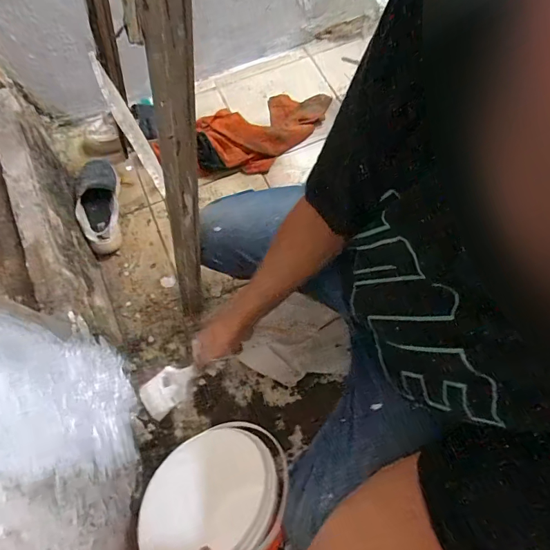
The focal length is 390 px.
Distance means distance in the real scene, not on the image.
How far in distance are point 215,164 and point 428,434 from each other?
819mm

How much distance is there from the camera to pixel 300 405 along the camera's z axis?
819 mm

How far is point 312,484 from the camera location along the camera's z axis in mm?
430

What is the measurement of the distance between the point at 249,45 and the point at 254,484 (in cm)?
112.1

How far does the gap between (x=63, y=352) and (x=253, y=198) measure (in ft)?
1.292

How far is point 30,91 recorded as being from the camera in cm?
97.5

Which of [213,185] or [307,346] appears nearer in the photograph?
[307,346]

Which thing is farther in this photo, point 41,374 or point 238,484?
point 238,484

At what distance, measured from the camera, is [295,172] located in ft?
3.383

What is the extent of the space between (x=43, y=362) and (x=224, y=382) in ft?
1.241

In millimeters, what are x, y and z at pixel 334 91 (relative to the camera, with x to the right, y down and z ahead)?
(169, -525, 1113)

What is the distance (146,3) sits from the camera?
31.9cm

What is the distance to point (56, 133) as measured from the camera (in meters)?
1.070

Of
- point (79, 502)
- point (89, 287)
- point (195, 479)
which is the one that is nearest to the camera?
point (79, 502)

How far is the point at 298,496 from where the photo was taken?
0.438m

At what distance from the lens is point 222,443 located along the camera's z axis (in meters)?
0.736

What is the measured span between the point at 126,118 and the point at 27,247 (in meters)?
0.310

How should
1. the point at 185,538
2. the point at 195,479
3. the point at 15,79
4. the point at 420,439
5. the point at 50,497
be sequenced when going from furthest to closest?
the point at 15,79, the point at 195,479, the point at 185,538, the point at 50,497, the point at 420,439

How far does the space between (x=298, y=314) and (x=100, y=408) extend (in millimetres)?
437

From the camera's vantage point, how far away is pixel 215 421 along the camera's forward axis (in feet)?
2.672

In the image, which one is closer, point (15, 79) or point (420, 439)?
point (420, 439)

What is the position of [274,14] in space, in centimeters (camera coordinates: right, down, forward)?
(-0.1, -71.3, 106.6)

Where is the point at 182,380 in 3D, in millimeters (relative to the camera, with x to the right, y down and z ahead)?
(-154, 176, 649)
